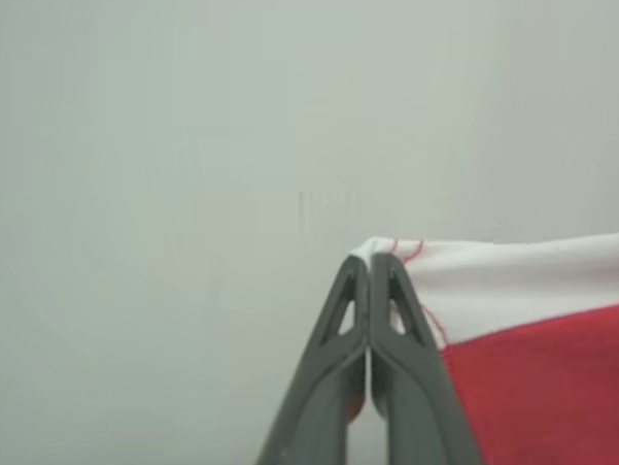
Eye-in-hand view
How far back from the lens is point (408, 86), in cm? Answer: Its depth is about 51.4cm.
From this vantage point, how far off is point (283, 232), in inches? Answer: It's about 20.6in away.
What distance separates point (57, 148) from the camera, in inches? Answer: 18.3in or so.
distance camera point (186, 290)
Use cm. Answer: Looks like 51.6cm.
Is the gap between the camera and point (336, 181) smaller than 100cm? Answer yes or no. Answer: Yes
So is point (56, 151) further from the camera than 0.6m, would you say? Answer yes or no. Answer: No
